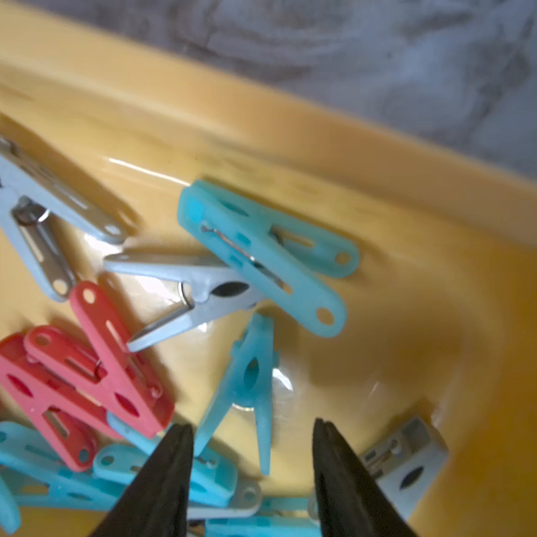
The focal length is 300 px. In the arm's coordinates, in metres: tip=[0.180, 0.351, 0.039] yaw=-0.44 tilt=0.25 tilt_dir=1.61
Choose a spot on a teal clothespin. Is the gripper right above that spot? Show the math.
Teal clothespin: at (247, 381)
Going straight down, the gripper lands at: (259, 413)
Offset right in the image ≈ -0.004 m
Offset up in the image ≈ 0.013 m
Image right, in the arm's axes = (cos(yaw), sin(yaw)) = (cos(-0.44), sin(-0.44)) = (0.905, -0.426)
Image up, in the arm's axes = (-sin(yaw), cos(yaw)) = (0.426, 0.905)
Move = offset right × image right + offset up × image up = -0.004 × (0.905, -0.426) + 0.013 × (0.426, 0.905) = (0.002, 0.013) m
Target = tip + move = (0.180, 0.351) + (0.002, 0.013) = (0.182, 0.364) m
Length of the move = √(0.002² + 0.013²) = 0.013 m
Lined up (within 0.02 m)? 0.013 < 0.02, so yes
